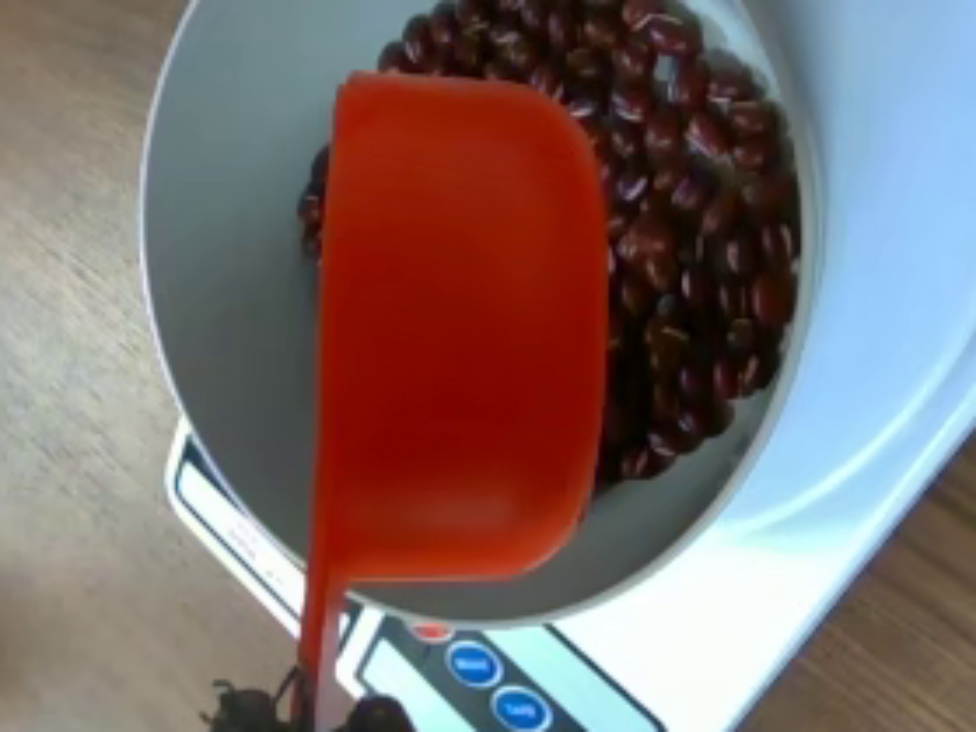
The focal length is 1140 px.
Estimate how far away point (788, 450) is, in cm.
18.7
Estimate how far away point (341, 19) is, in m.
0.21
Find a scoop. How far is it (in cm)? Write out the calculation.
Location: (463, 236)
Opposite edges: (320, 400), (599, 416)
Apparent size = sqrt((599 - 320)^2 + (416 - 400)^2) = 279 px
Real size ≈ 2.5 cm
Distance from the camera = focal length * real size / apparent size = 1140 * 2.5 / 279 = 10.2 cm
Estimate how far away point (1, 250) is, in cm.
38.1
